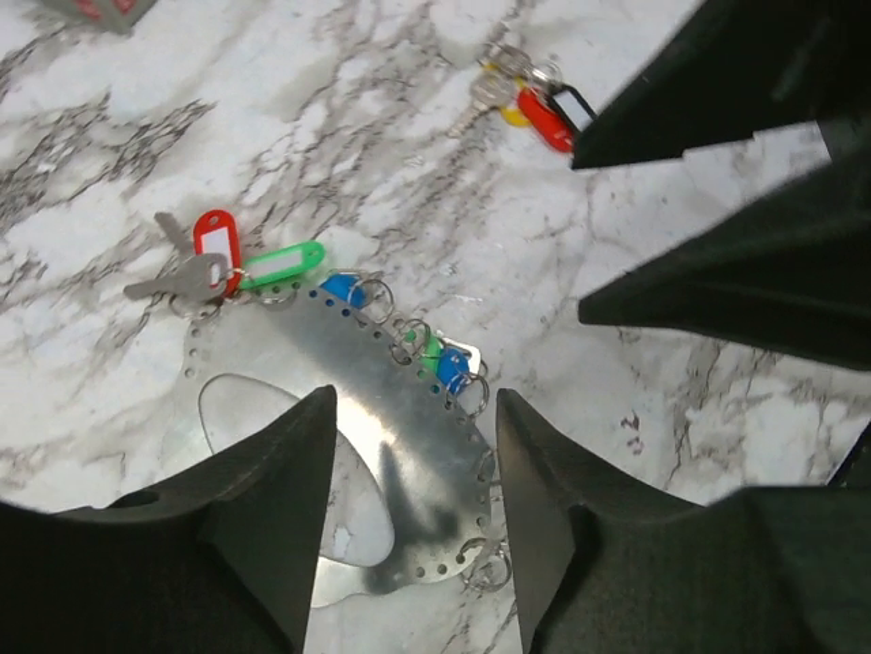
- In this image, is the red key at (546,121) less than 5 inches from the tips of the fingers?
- no
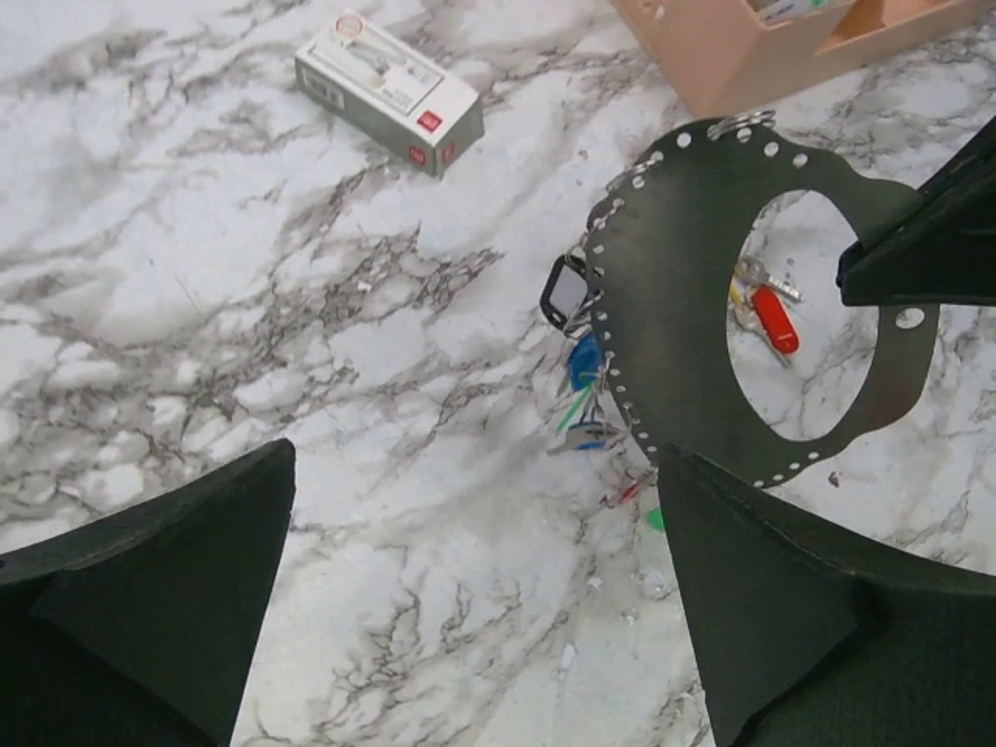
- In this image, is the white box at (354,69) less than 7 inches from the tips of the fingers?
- no
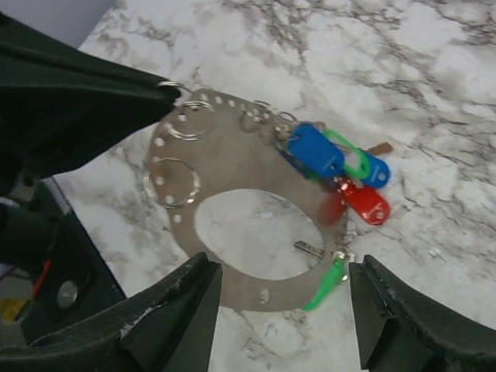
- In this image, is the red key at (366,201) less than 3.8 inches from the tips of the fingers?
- no
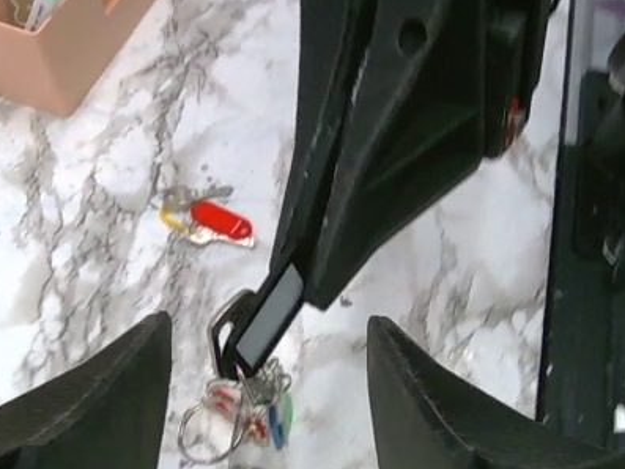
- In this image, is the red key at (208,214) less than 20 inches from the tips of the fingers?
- yes
